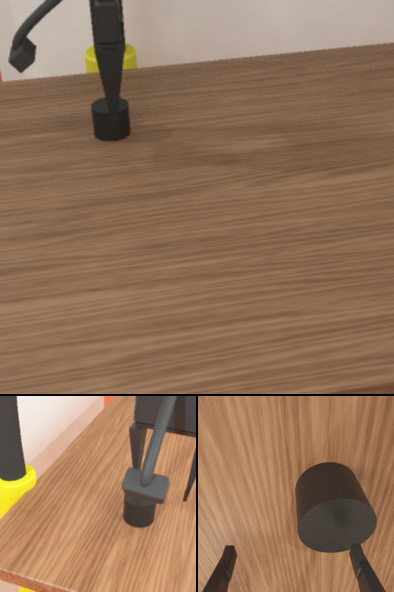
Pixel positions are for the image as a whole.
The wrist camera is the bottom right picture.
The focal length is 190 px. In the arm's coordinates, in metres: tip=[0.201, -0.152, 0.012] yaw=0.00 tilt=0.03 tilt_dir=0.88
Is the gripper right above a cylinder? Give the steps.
Cylinder: pixel (332, 509)
Spot straight below the gripper: (291, 495)
Offset right in the picture ≈ 0.025 m
Offset up in the picture ≈ 0.024 m, ignoring height (the point only appears below the landing spot because of the viewpoint)
Picture right, in the arm's axes = (cos(yaw), sin(yaw)) = (cos(0.00), sin(0.00)) = (1.000, 0.000)
Picture up, in the arm's axes = (-sin(yaw), cos(yaw)) = (0.000, 1.000)
Move = offset right × picture right + offset up × picture up = 0.025 × (1.000, 0.000) + 0.024 × (0.000, 1.000) = (0.025, 0.024) m
New position = tip + move = (0.201, -0.152) + (0.025, 0.024) = (0.226, -0.128) m
Distance to move = √(0.025² + 0.024²) = 0.035 m
Lined up (within 0.02 m)? 0.035 ≥ 0.02, so no
